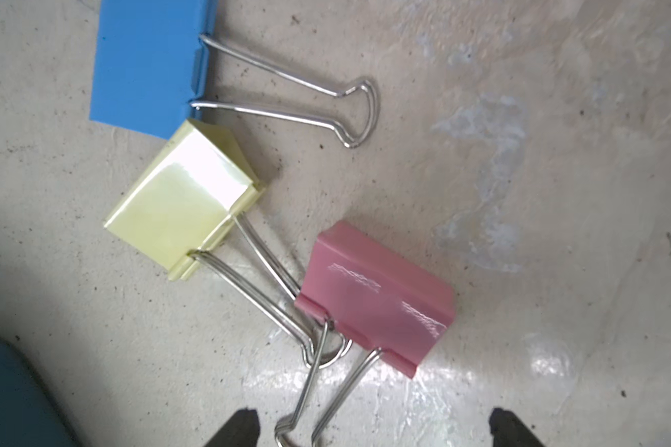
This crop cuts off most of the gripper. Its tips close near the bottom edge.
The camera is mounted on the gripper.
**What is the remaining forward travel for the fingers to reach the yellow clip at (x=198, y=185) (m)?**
0.055 m

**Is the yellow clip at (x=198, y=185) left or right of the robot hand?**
left

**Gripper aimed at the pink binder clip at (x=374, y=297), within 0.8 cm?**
no

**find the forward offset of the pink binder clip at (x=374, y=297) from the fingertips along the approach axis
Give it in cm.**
3.5 cm

